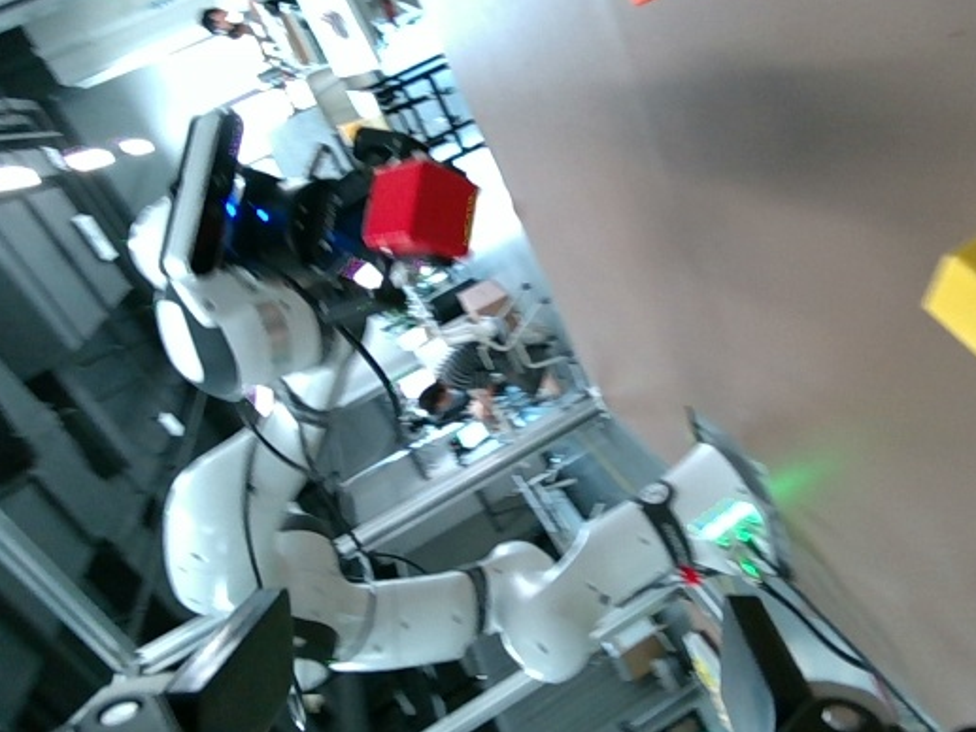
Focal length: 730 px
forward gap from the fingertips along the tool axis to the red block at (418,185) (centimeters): 26.8
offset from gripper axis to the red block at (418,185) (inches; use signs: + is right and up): (-2.7, 4.7)
